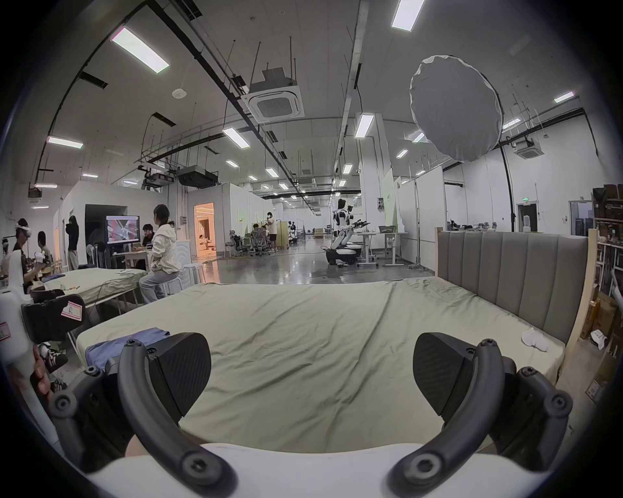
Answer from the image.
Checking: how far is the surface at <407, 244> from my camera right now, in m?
3.93 m
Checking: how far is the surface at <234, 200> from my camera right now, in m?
7.42 m
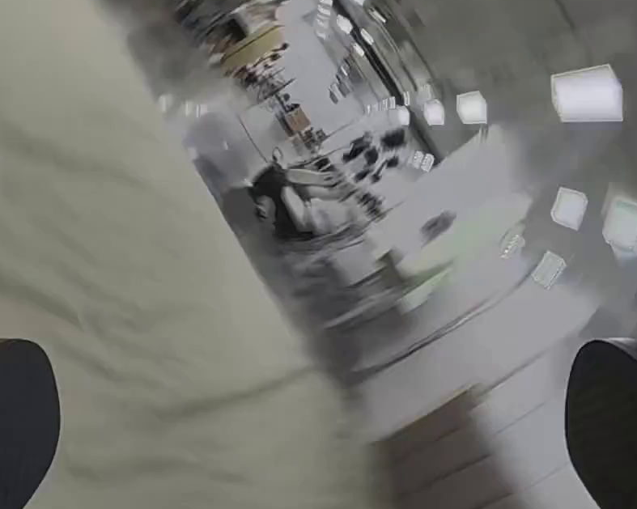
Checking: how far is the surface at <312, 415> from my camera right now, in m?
1.17 m
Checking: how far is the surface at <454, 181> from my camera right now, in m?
6.44 m
